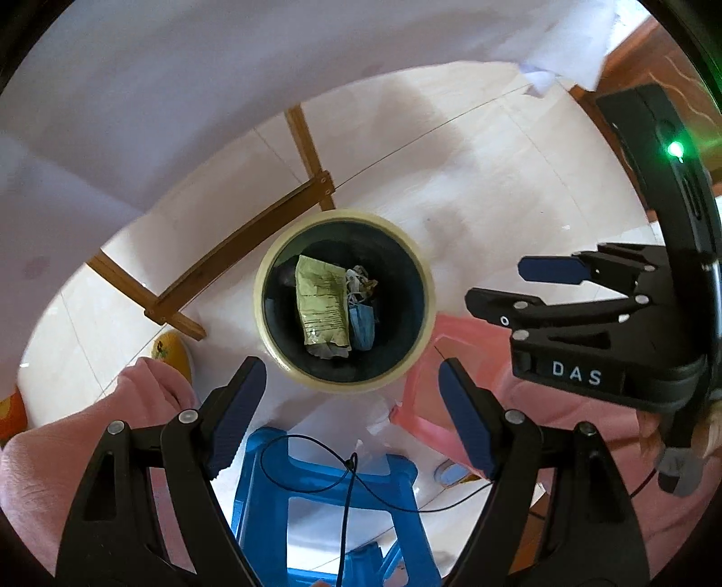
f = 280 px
Depth-wise, the spot at (201, 356) or the spot at (238, 169): which comes first?
[A] the spot at (201, 356) [B] the spot at (238, 169)
[A]
Find the distance between the spot at (569, 190) and the camera.
[A] 147.4 cm [B] 82.3 cm
[B]
Tell me: the spot at (566, 398) or the spot at (265, 170), which is nearer the camera?
[A] the spot at (265, 170) [B] the spot at (566, 398)
[B]
How far would I have to move to get from the spot at (265, 170) to the spot at (569, 190) in a straight line?
[A] 198.3 cm [B] 111.6 cm [C] 626.5 cm [D] 352.5 cm
[B]
what depth is the spot at (509, 82) at
[A] 282.0 cm [B] 48.0 cm [C] 86.6 cm [D] 156.3 cm
[C]
how far between the spot at (509, 82) and the spot at (201, 356)
[A] 91.1 cm [B] 264.3 cm [C] 155.2 cm
[C]
Estimate the camera's range to the spot at (501, 219).
[A] 263.9 cm [B] 38.4 cm [C] 138.8 cm [D] 73.0 cm
[D]
